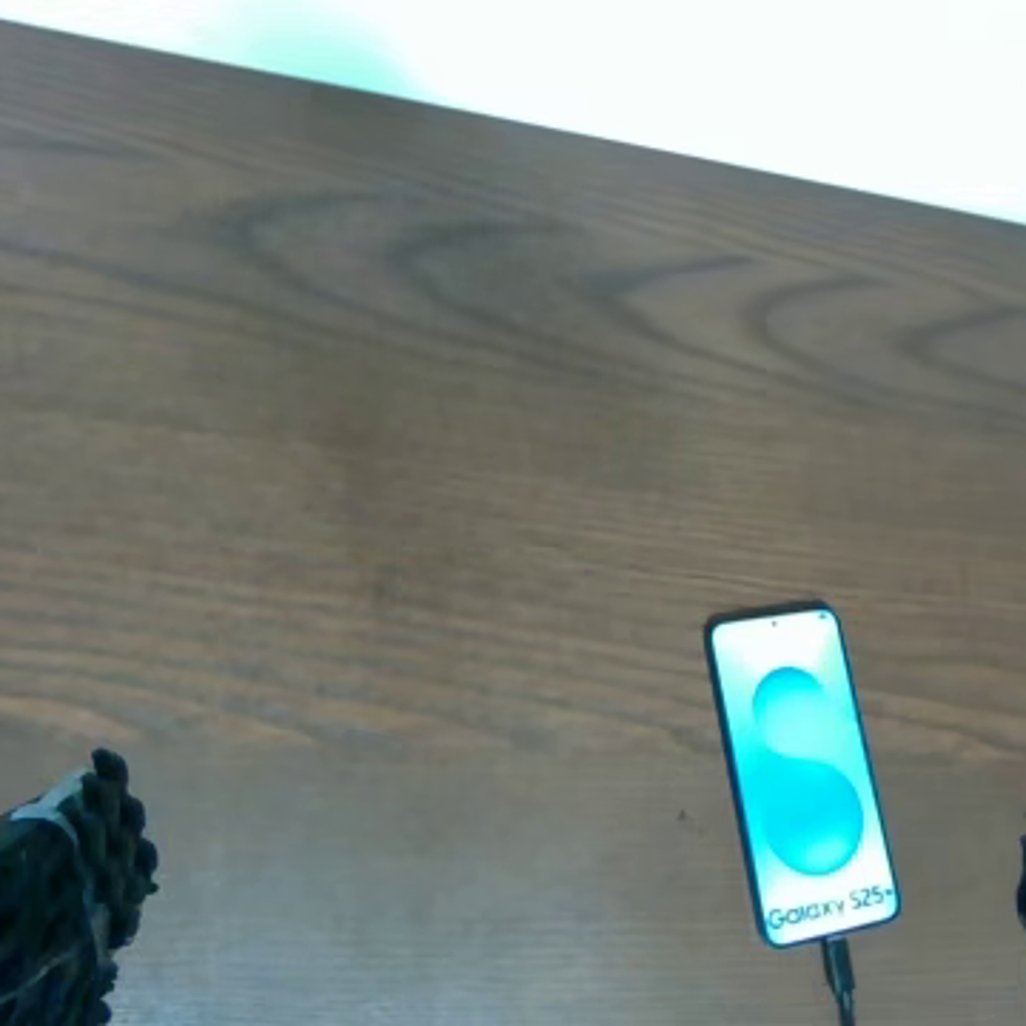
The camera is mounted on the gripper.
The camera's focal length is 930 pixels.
<question>Please tell me the depth of the phone as seen from the camera. [cm]</question>
<answer>47.0 centimeters</answer>
<question>From end to end, how long is the phone? [cm]</question>
<answer>16.0 centimeters</answer>
